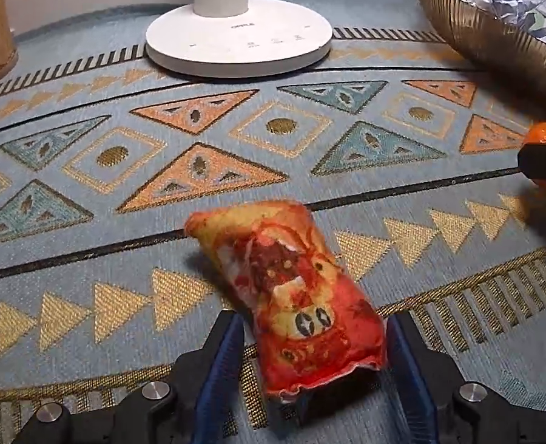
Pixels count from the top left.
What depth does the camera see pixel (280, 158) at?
It's 0.199 metres away.
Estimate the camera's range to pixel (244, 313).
Depth: 0.141 metres.
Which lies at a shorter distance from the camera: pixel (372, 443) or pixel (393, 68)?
Pixel (372, 443).
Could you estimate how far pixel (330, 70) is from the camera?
Its depth is about 0.267 metres.
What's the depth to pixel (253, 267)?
That's 0.124 metres.
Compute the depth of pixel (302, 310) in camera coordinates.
Roughly 0.112 metres.
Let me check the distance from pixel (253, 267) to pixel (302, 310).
They're about 0.023 metres apart.
